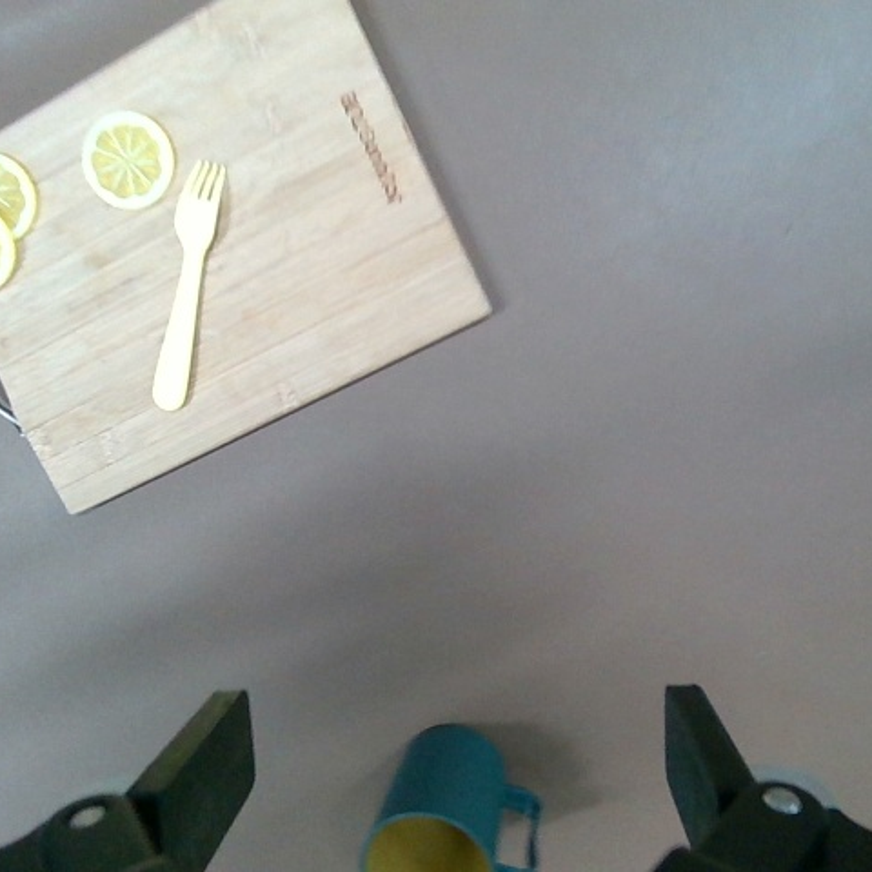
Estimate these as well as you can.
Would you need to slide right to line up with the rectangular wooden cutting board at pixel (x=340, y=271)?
No.
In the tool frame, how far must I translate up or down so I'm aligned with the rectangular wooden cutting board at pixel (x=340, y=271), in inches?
5.1 in up.
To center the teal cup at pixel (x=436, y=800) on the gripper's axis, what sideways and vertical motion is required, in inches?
1.1 in to the left, then 7.2 in down.
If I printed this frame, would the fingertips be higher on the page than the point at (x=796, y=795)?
Yes.
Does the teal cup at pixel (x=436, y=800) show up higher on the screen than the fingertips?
No.
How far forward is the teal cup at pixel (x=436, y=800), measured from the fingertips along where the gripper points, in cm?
Around 23.3 cm.
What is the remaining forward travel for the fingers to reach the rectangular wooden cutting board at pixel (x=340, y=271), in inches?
Around 11.2 in.
